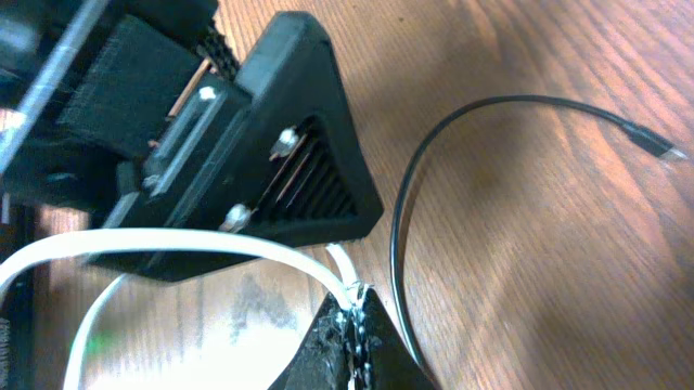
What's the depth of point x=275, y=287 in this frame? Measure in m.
approximately 0.222 meters
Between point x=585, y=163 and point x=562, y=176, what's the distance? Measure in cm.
approximately 1.5 centimeters
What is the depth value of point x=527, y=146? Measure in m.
approximately 0.211 meters
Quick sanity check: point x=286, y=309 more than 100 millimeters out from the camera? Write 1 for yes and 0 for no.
1
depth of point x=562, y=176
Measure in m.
approximately 0.200 meters
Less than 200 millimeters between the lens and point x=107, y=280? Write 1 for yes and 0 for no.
0
